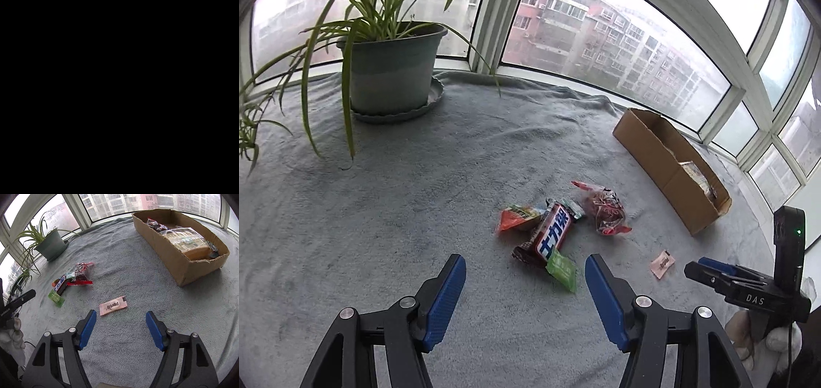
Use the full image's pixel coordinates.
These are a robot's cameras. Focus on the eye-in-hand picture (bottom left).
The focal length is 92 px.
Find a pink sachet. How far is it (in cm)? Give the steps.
Location: (112, 307)
Opposite edges: (99, 310), (126, 300)
Size in pixels = √((126 - 99)² + (310 - 300)²) = 29 px
True size ≈ 4.9 cm
Distance from the camera = focal length × true size / size in pixels = 92 × 4.9 / 29 = 15.5 cm
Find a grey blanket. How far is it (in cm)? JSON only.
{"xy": [134, 283], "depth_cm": 16.5}
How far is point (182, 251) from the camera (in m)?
0.126
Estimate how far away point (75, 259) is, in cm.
26.8
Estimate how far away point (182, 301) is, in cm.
12.5
